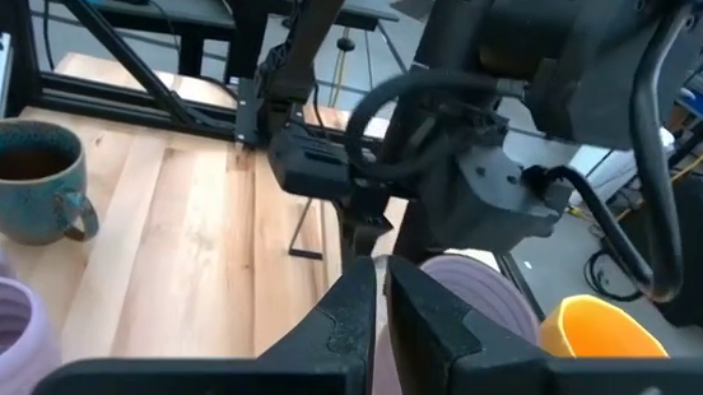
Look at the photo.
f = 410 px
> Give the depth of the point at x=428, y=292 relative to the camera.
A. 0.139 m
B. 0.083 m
B
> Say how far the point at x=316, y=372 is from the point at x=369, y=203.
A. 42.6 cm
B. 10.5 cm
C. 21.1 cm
C
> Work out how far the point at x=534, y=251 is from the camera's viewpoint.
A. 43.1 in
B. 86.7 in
B
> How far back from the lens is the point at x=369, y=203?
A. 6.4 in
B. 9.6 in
B
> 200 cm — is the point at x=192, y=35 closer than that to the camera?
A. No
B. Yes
B
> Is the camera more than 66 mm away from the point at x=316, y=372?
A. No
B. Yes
A
